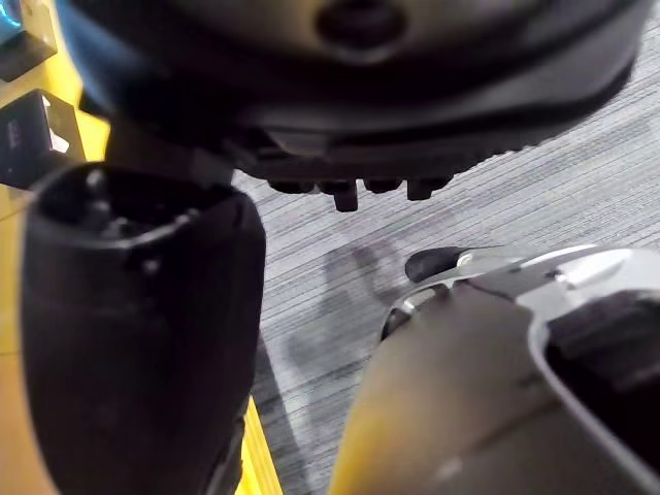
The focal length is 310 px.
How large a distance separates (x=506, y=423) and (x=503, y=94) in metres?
0.080

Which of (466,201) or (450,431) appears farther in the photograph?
(466,201)

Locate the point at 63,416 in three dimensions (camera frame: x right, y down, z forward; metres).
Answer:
(-0.036, 0.022, 0.041)

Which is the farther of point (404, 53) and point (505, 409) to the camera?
point (505, 409)

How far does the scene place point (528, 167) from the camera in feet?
1.926

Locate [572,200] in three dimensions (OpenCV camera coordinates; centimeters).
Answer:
(44.0, -9.8, 57.3)

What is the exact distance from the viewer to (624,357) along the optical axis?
0.272 feet

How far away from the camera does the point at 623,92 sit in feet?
1.880

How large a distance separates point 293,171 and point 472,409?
0.088m

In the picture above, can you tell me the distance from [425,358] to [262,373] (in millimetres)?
578

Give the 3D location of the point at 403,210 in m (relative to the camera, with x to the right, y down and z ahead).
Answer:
(0.136, -0.084, 0.617)

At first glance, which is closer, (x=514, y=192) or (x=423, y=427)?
(x=423, y=427)

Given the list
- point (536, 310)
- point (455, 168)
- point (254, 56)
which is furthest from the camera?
point (536, 310)

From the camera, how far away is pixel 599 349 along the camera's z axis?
0.089 metres

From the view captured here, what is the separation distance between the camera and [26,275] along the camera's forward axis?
0.139ft

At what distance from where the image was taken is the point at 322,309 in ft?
2.071

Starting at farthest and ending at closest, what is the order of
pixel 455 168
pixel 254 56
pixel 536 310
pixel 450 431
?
pixel 536 310 > pixel 450 431 > pixel 455 168 > pixel 254 56

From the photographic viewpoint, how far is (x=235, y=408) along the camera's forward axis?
0.217ft

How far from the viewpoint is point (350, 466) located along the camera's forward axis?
0.120 meters

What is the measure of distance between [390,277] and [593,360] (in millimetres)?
527

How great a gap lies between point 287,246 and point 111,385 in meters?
0.615

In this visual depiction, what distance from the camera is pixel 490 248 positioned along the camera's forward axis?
58.1cm

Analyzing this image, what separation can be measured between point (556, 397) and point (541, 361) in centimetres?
1.8
